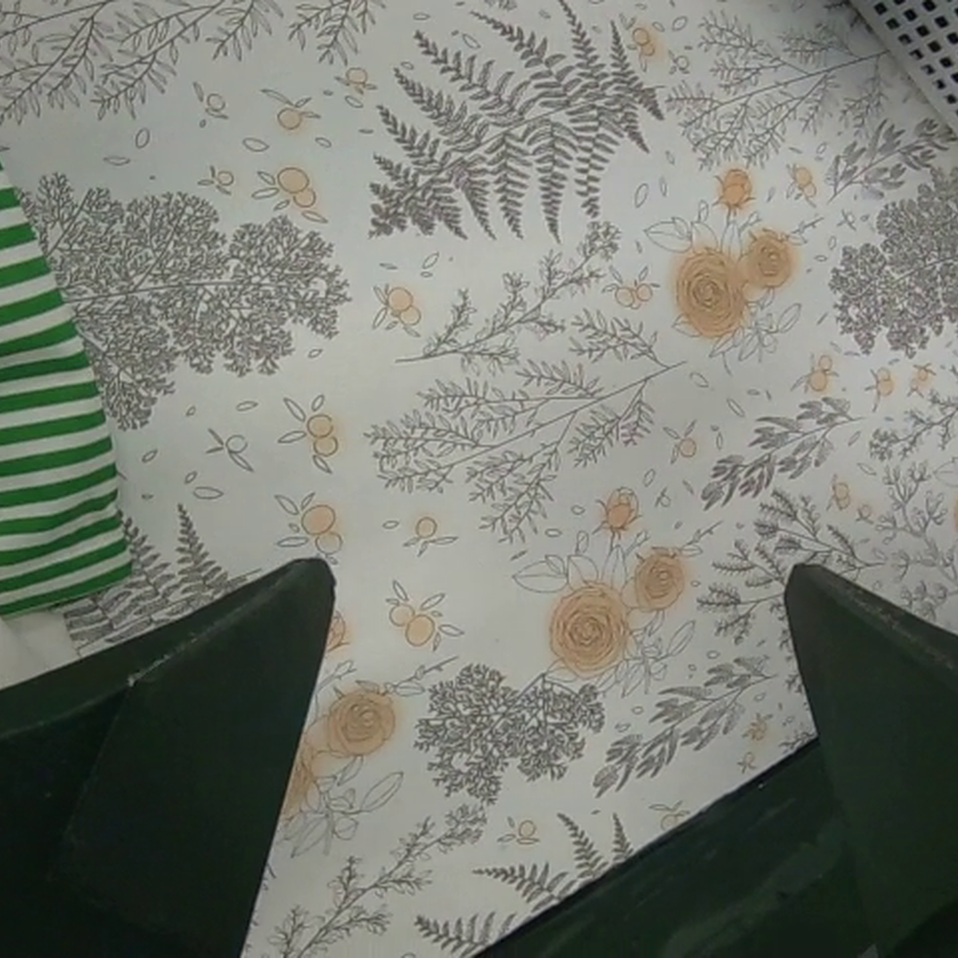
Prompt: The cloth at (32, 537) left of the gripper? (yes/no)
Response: Yes.

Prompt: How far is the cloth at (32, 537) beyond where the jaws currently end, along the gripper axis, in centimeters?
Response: 5.8 cm.

